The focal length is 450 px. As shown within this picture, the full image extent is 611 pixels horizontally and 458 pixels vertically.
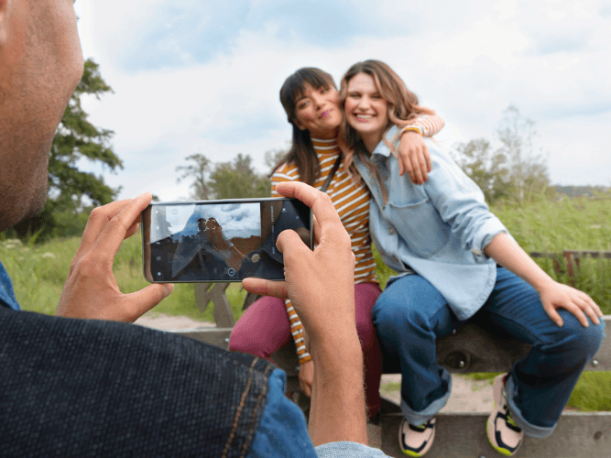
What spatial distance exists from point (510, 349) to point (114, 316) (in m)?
1.79

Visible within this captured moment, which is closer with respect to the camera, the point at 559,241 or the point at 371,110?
the point at 371,110

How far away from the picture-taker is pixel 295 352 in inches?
87.0

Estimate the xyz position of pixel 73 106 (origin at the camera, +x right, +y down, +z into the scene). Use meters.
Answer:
(-8.44, -4.45, 16.19)

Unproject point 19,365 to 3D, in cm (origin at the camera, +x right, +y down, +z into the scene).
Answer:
(-30, 14, 47)

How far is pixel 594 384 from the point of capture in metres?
3.03

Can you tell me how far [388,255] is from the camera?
228 cm

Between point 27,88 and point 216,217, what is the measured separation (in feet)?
2.18

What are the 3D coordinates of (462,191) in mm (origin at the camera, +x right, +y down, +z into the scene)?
(736, -174, 2146)

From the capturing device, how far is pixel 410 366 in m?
1.94

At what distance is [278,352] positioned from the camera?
7.22 feet

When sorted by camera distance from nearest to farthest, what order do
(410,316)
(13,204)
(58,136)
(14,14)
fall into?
(14,14)
(13,204)
(410,316)
(58,136)

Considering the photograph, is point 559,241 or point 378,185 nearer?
point 378,185

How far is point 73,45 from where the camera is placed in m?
0.89

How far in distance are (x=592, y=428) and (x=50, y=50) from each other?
2721mm

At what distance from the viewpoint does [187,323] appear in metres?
5.46

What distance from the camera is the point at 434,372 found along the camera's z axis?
1997mm

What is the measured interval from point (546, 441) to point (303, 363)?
1271mm

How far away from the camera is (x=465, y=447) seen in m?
2.25

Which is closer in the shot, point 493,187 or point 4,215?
point 4,215

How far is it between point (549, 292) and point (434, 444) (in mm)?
961

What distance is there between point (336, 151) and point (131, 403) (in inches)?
89.7

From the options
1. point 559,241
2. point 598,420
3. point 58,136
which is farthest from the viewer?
point 58,136
